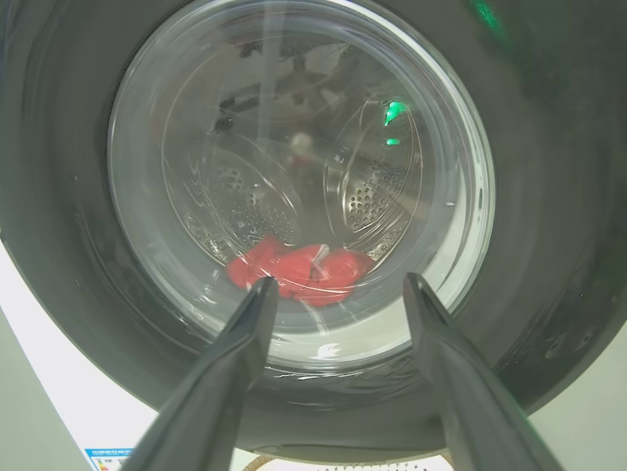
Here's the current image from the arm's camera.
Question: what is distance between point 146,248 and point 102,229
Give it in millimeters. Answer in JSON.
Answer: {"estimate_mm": 42}

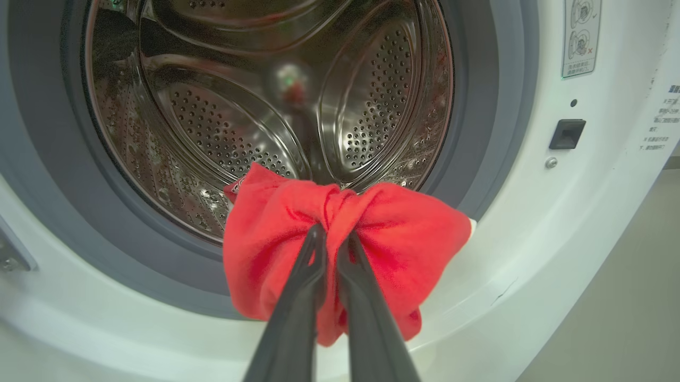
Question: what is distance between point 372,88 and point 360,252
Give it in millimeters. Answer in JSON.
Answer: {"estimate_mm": 469}

